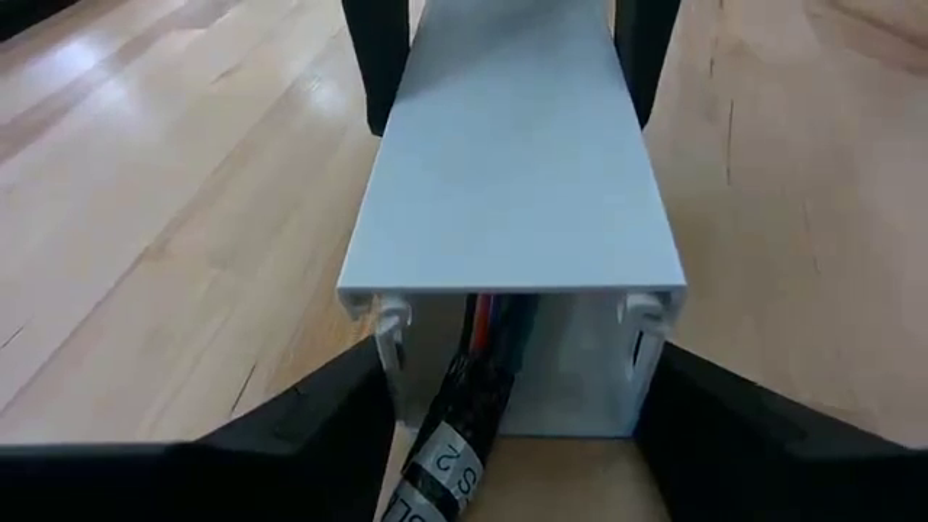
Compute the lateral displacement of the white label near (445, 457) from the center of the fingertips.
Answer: Approximately 14 mm left.
